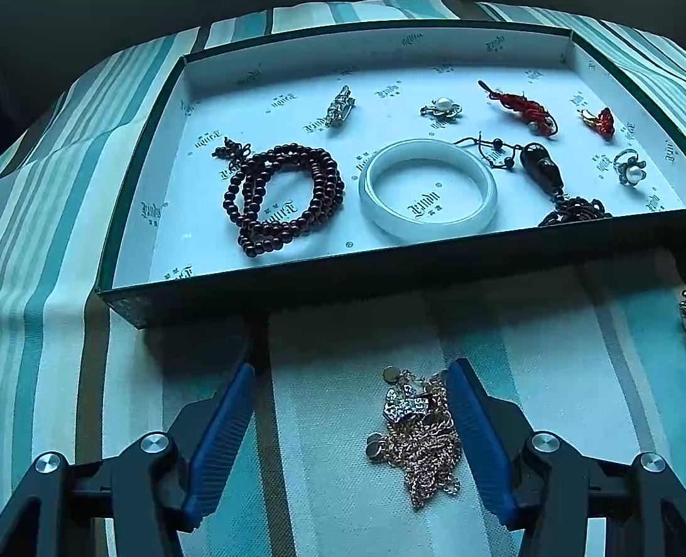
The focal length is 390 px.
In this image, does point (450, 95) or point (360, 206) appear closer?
point (360, 206)

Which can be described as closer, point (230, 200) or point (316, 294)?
point (316, 294)

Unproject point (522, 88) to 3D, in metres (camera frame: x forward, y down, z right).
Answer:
(0.241, -0.141, 0.134)

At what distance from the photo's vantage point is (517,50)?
25.8 centimetres

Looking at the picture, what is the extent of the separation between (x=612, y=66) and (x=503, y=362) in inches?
9.93

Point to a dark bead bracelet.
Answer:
[283,199]

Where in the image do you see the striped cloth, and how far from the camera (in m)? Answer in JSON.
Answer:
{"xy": [38, 255], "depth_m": 0.192}

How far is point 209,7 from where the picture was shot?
54.2 cm

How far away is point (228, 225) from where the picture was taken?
0.612ft

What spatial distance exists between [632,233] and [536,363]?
7.8cm

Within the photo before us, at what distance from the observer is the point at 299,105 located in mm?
240

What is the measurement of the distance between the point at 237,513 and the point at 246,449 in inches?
1.01

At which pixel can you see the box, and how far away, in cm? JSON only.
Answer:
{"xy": [641, 237], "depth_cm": 14.6}

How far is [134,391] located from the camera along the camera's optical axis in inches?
5.72

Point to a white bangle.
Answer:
(428, 189)

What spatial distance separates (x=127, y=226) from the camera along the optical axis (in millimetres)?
162

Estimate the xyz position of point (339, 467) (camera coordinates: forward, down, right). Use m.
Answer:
(0.126, 0.067, -0.001)

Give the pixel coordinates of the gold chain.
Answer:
(418, 431)

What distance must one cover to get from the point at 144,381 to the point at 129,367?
0.038 ft

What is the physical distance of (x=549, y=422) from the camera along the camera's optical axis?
0.414 feet

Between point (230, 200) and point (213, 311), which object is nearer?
point (213, 311)

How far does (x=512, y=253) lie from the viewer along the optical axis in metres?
0.142
